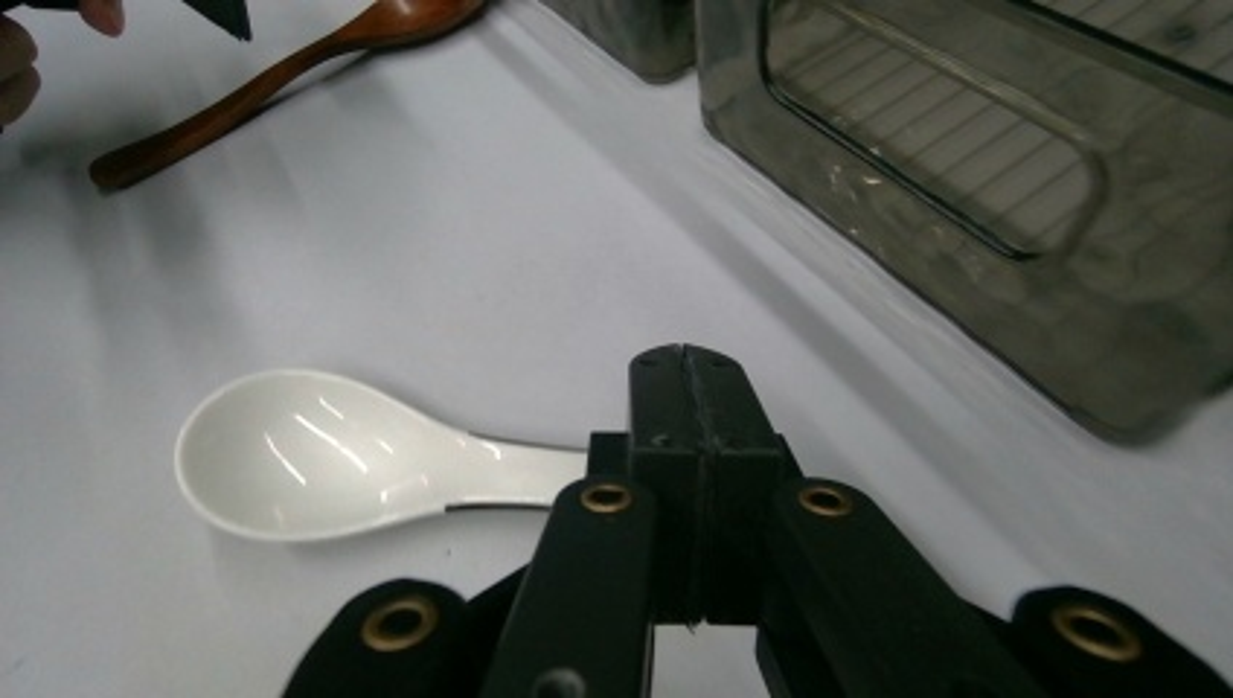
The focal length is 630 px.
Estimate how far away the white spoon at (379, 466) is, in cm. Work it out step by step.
Real span ≈ 3.2 cm
Endpoints: (379, 394), (379, 527)
Span in pixels = 527 - 394 = 133 px
Depth = focal length × real span / span in pixels = 630 × 3.2 / 133 = 15.2 cm
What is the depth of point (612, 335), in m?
0.170
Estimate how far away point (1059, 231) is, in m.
0.113
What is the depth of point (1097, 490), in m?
0.129
